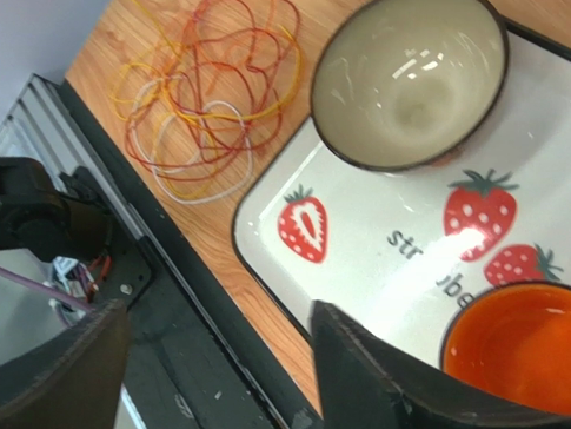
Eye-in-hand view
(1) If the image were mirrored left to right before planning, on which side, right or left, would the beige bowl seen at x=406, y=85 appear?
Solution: Left
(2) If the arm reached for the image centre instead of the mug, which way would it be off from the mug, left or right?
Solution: Left
